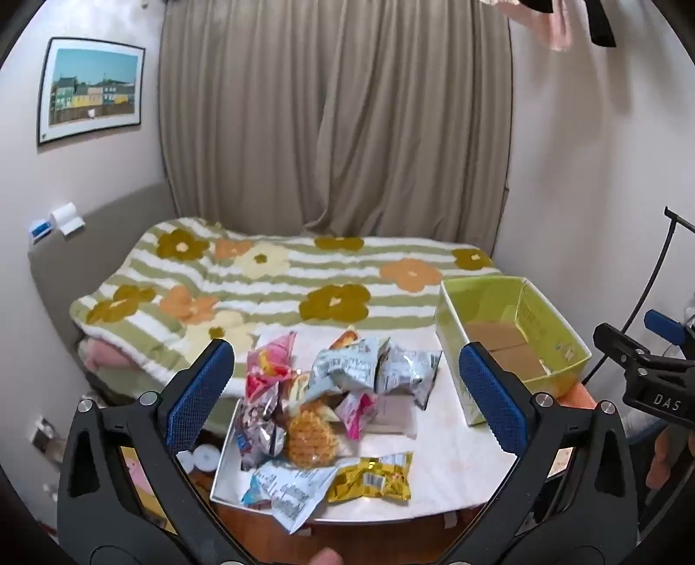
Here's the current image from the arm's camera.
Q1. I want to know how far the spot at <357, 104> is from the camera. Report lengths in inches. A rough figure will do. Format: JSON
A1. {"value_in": 51}

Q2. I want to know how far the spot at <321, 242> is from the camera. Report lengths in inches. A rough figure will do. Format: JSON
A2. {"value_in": 59}

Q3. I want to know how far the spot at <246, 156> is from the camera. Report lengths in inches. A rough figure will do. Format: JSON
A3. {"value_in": 57}

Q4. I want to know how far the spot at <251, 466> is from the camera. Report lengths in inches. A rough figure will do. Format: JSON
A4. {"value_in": 13}

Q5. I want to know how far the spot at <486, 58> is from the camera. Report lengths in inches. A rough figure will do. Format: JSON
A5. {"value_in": 41}

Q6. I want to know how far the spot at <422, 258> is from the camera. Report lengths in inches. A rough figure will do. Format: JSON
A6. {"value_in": 54}

